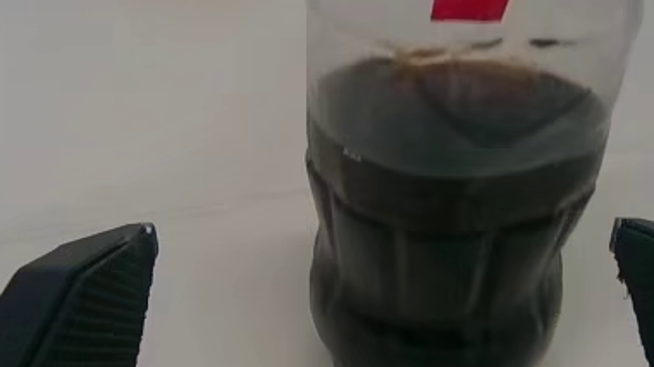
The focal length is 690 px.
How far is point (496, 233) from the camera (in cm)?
12.4
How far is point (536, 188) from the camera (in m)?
0.120
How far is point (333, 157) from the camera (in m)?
0.130
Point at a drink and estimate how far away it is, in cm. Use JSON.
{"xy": [455, 167], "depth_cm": 11.7}
